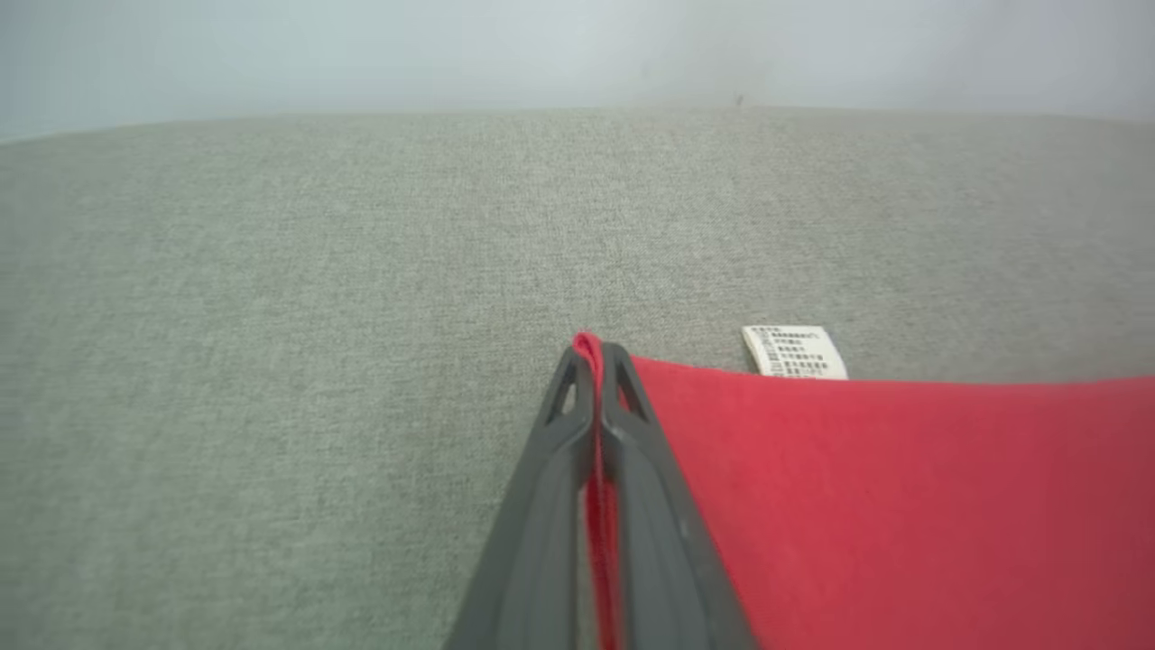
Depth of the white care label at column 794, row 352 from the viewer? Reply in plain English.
Seen from the camera, the white care label at column 794, row 352 lies at a depth of 13.2 cm.
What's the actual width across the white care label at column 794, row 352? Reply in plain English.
A gripper closing on the white care label at column 794, row 352 needs an opening of about 1.7 cm.
